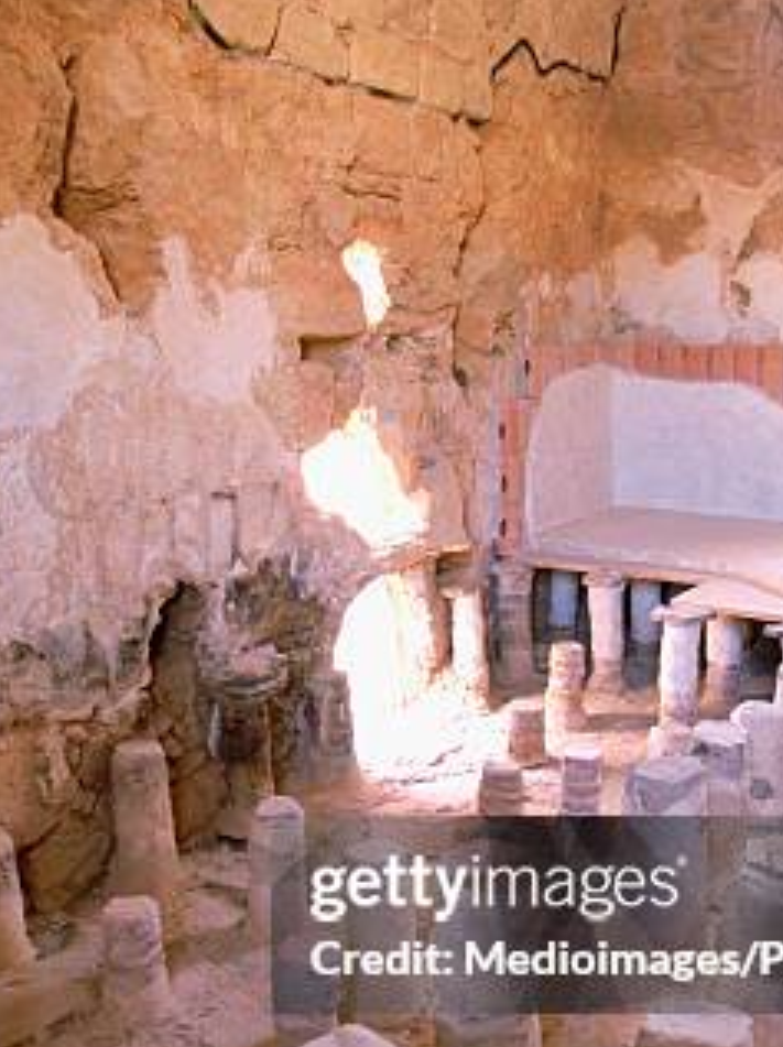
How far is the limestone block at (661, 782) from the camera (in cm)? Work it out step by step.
Edges: (626, 784), (707, 784)
Actual span ≈ 20.3 cm
Apparent span = 707 − 626 = 81 px
Focal length ≈ 1190 px
Depth = focal length × actual span ÷ apparent span = 1190 × 20.3 ÷ 81 = 298.2 cm
